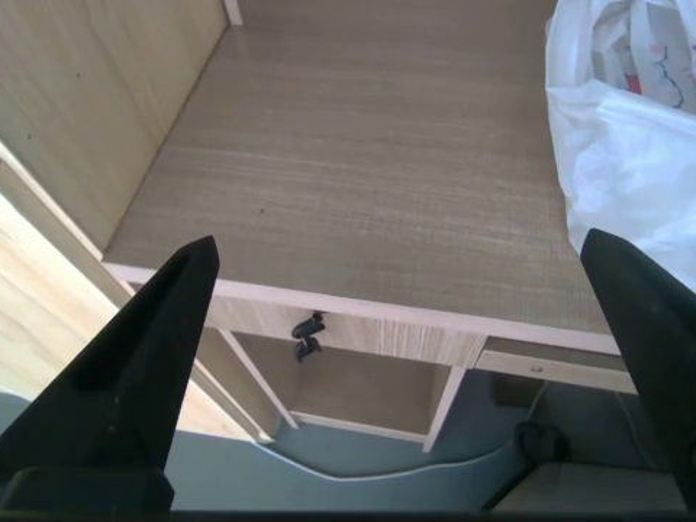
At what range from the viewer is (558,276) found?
13.92 inches

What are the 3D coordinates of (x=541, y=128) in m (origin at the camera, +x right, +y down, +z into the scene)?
(0.180, -0.123, 0.435)

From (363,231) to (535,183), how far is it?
0.505 ft

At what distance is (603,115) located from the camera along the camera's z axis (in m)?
0.306

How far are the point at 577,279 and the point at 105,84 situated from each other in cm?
38.7

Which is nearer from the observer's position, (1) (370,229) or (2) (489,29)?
(1) (370,229)

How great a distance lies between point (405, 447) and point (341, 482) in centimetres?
14.5

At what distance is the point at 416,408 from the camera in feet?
2.884

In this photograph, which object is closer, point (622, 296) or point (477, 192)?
point (622, 296)

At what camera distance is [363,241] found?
38.0cm

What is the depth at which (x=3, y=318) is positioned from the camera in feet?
1.664

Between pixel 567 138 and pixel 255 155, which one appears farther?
pixel 255 155

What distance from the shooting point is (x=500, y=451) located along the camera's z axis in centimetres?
93.9

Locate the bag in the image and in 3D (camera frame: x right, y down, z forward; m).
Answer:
(680, 138), at (0.198, -0.073, 0.277)

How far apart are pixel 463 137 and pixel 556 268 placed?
15.1 cm

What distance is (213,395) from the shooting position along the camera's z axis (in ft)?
2.197

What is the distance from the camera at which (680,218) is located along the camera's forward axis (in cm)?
27.9

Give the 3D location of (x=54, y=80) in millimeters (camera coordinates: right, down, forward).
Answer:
(-195, -120, 317)
